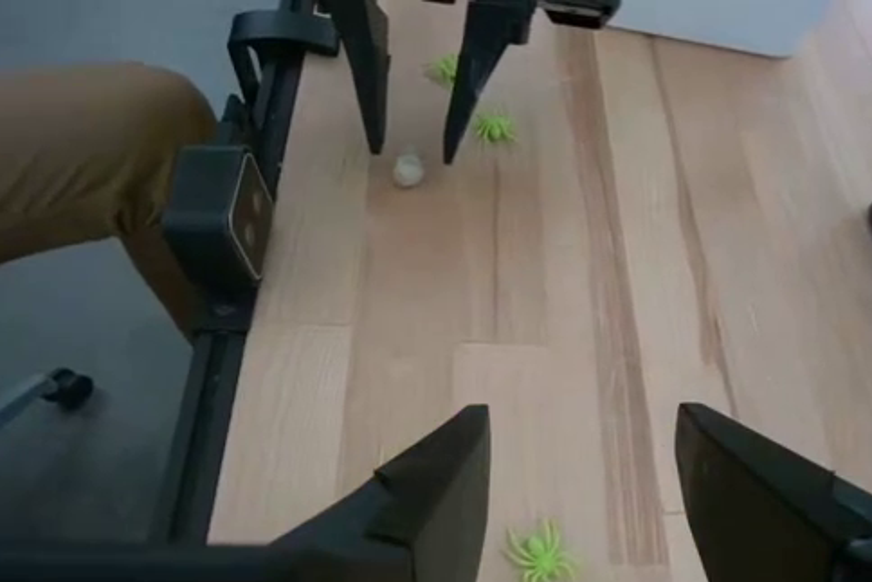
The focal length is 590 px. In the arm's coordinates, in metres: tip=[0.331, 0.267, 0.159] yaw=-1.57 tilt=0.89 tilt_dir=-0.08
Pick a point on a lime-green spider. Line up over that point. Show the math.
Lime-green spider: at (537, 554)
Where the gripper would land: (504, 564)
Gap right in the image ≈ 0.015 m
Gap up in the image ≈ 0.004 m
Image right, in the arm's axes = (cos(yaw), sin(yaw)) = (cos(-1.57), sin(-1.57)) = (0.001, -1.000)
Image up, in the arm's axes = (-sin(yaw), cos(yaw)) = (1.000, 0.001)
Move = gap right × image right + gap up × image up = 0.015 × (0.001, -1.000) + 0.004 × (1.000, 0.001) = (0.004, -0.015) m
New position = tip + move = (0.331, 0.267) + (0.004, -0.015) = (0.335, 0.252) m
Distance to move = √(0.004² + (-0.015)²) = 0.016 m
Already lined up (within 0.02 m)? 0.016 < 0.02, so yes
